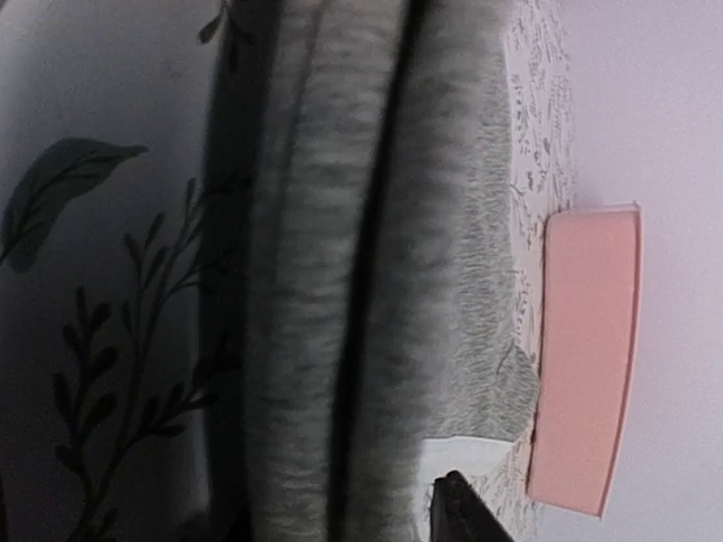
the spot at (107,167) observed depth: 0.060 m
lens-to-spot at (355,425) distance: 0.072 m
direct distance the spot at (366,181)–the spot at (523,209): 0.241 m
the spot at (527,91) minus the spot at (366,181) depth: 0.235 m
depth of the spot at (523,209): 0.282 m
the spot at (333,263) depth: 0.067 m
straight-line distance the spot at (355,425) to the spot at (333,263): 0.028 m
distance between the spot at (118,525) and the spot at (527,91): 0.346 m
